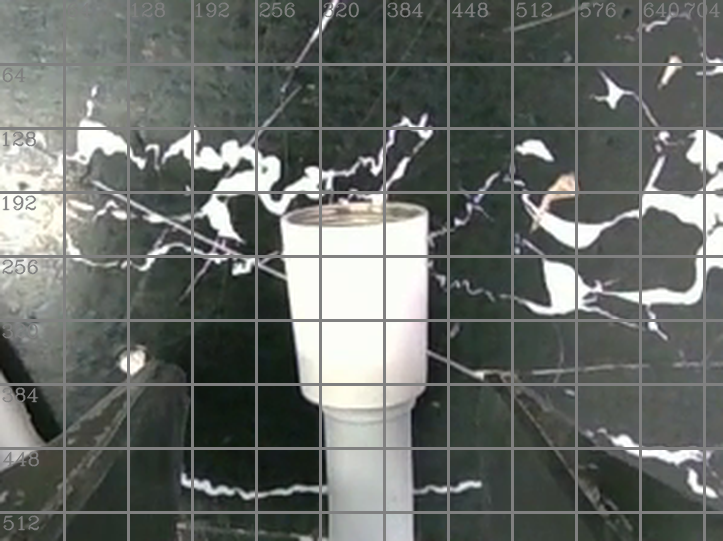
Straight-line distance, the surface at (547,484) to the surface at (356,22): 8.5 cm.
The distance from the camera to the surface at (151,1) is 14.7 cm.
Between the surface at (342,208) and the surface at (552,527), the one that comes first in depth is the surface at (552,527).
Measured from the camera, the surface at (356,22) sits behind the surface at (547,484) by 5.5 cm.
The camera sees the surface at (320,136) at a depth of 15.4 cm.
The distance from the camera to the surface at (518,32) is 15.6 cm.
